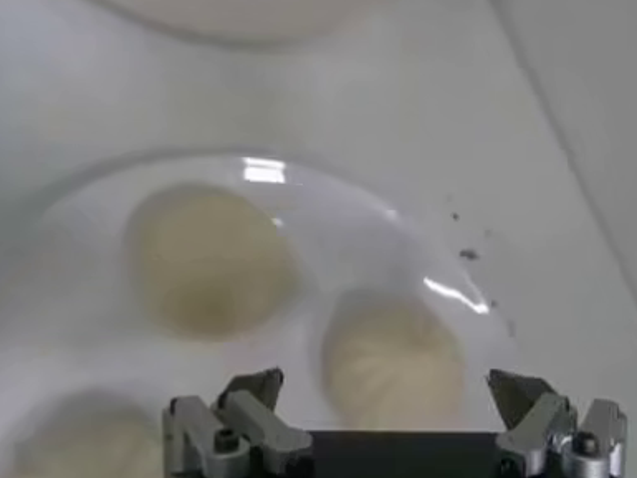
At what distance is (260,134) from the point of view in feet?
1.09

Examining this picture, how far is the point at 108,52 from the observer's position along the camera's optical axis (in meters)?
0.32

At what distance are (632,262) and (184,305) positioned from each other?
33.3cm

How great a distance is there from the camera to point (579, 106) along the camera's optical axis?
17.28 inches

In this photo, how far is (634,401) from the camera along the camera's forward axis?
0.35 m

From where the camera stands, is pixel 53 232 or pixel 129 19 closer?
pixel 53 232

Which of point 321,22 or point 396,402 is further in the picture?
point 321,22

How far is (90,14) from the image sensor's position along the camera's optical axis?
32.9 centimetres

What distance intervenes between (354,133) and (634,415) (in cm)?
27.1

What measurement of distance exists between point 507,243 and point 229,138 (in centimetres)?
19.7

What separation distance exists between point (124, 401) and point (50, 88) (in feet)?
0.57

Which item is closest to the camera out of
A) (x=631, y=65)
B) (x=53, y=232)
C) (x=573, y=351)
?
(x=53, y=232)

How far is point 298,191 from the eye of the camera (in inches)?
12.62

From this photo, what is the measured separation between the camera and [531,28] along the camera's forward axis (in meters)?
0.45

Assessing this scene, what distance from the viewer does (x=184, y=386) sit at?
0.892 feet

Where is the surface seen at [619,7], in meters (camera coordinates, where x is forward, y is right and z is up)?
(0.420, 0.243, 0.186)

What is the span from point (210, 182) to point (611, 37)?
0.35 meters

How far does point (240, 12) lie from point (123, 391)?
24.4cm

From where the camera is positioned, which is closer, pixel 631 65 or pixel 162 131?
pixel 162 131

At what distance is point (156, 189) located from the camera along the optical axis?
293 mm

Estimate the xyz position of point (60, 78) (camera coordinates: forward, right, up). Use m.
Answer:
(0.309, -0.141, 0.088)

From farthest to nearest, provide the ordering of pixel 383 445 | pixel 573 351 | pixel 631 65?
pixel 631 65 > pixel 573 351 > pixel 383 445

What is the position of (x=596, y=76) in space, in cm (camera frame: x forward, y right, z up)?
(44.6, 23.7, 13.8)
